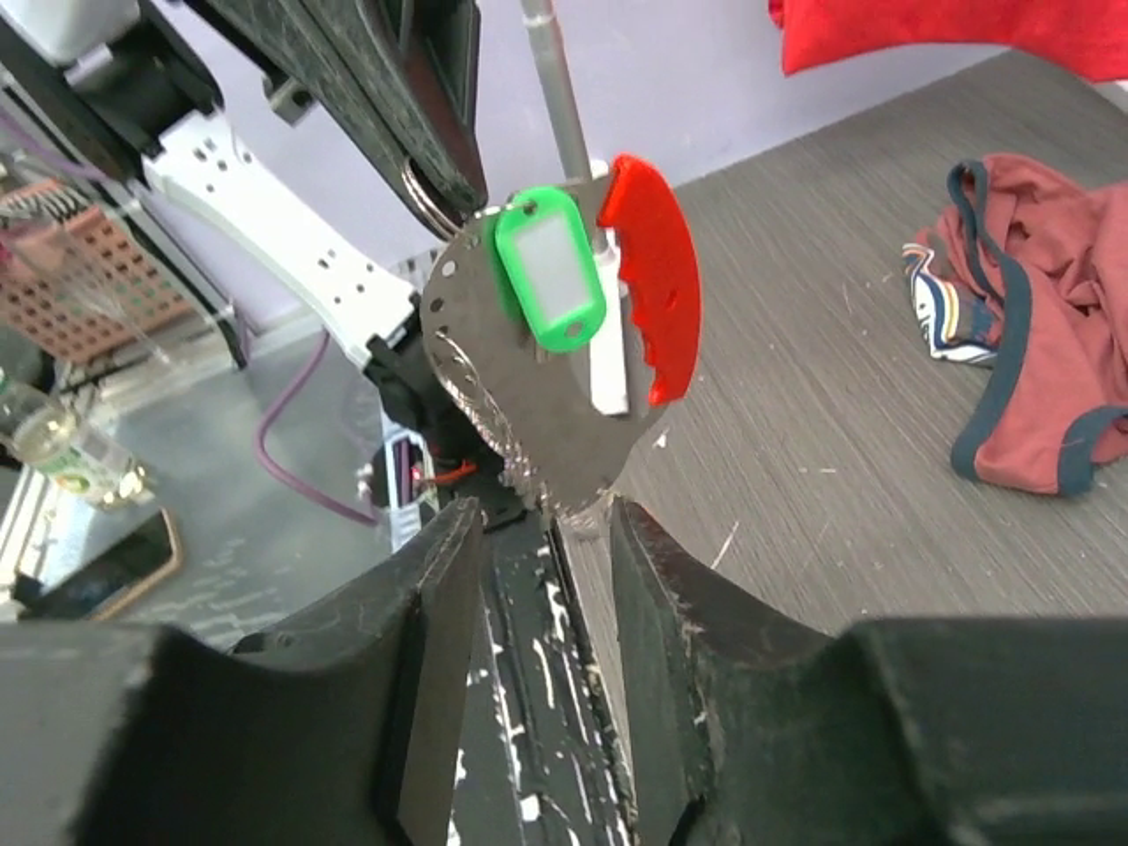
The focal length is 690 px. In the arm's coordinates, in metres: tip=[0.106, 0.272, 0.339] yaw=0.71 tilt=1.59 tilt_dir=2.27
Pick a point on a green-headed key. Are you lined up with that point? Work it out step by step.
Green-headed key: pixel (550, 268)
Going straight down, the gripper lands at: (712, 829)
Offset right in the picture ~ 0.008 m (measured in the arm's xy plane; from this camera angle, the point appears left of the landing spot)
Offset up in the picture ~ 0.051 m
Picture right, in the arm's axes = (cos(yaw), sin(yaw)) = (cos(0.71), sin(0.71)) = (0.758, 0.652)
Picture up, in the arm's axes = (-sin(yaw), cos(yaw)) = (-0.652, 0.758)
Move = offset right * picture right + offset up * picture up = 0.008 * (0.758, 0.652) + 0.051 * (-0.652, 0.758) = (-0.027, 0.044) m
New position = tip + move = (0.106, 0.272) + (-0.027, 0.044) = (0.079, 0.316) m
Distance to move = sqrt((-0.027)**2 + 0.044**2) = 0.052 m
Lined up (within 0.02 m)? 0.052 >= 0.02, so no
